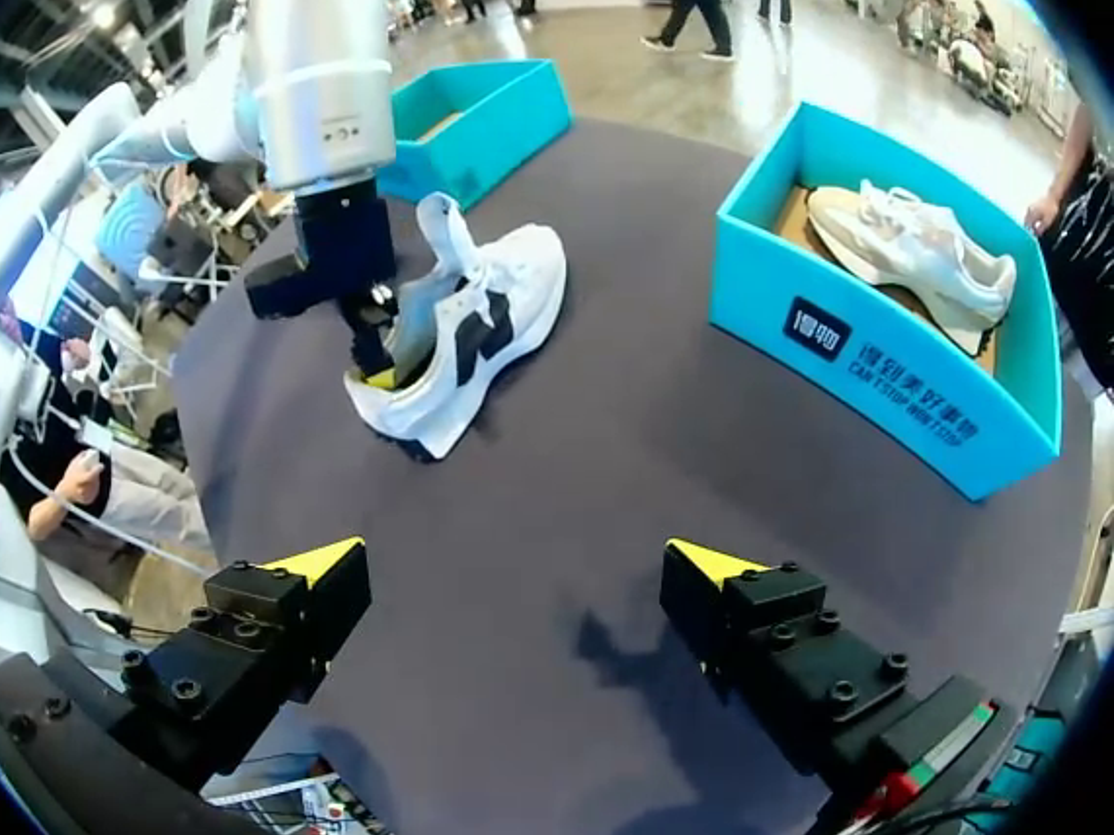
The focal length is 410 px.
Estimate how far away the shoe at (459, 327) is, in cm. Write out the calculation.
Real size ≈ 21.9 cm
Edges: (408, 445), (497, 240)
Size in pixels = √((497 − 408)² + (445 − 240)²) = 223 px
Depth = focal length × real size / size in pixels = 410 × 21.9 / 223 = 40.3 cm
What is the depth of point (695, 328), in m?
0.39
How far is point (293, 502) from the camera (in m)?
0.46
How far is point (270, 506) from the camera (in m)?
0.47
